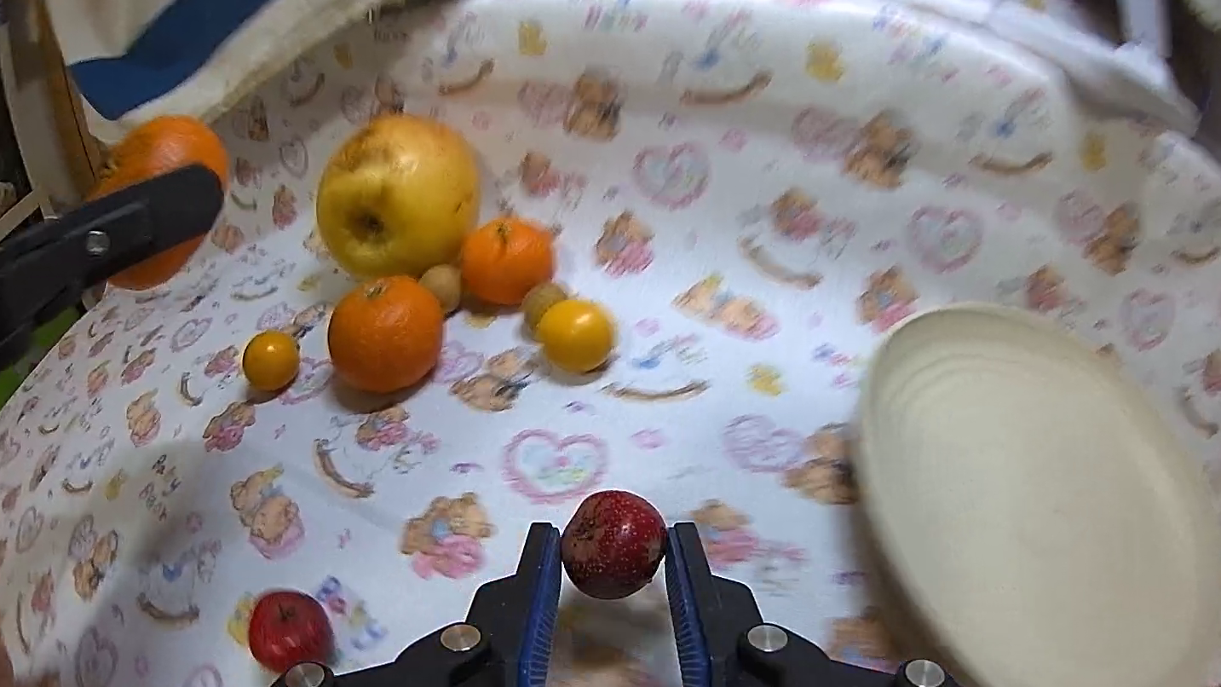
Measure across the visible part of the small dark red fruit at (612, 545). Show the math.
Physical size: about 2.5 cm
Edge pixels: (588, 594), (637, 496)
Size in pixels = sqrt((637 - 588)^2 + (594 - 496)^2) = 110 px
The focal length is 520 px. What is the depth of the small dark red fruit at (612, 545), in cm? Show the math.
Depth = focal length * physical size / size in pixels = 520 * 2.5 / 110 = 11.8 cm
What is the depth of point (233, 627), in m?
0.13
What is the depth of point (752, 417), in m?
0.19
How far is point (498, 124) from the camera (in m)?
0.24
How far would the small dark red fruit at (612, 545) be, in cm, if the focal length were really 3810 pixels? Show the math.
Depth = focal length * physical size / size in pixels = 3810 * 2.5 / 110 = 86.6 cm
